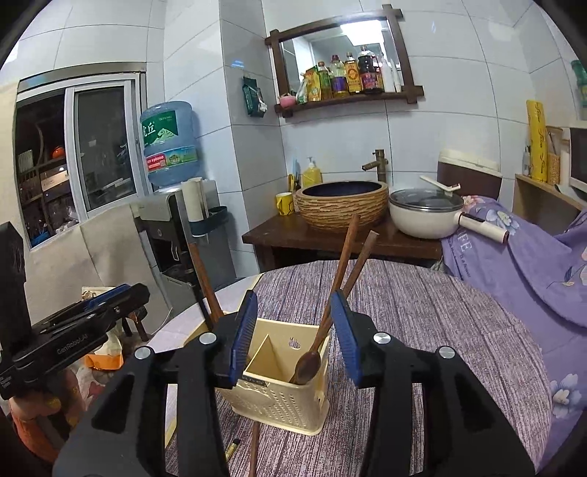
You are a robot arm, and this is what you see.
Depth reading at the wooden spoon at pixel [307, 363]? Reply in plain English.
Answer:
Maybe 129 millimeters.
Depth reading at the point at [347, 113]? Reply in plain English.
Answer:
Maybe 986 millimeters.
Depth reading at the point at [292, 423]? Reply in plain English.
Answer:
Maybe 202 millimeters.
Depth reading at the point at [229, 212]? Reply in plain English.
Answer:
Maybe 1044 millimeters.
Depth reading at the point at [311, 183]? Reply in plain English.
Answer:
Maybe 1141 millimeters.
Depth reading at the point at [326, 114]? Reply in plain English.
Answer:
Maybe 1033 millimeters.
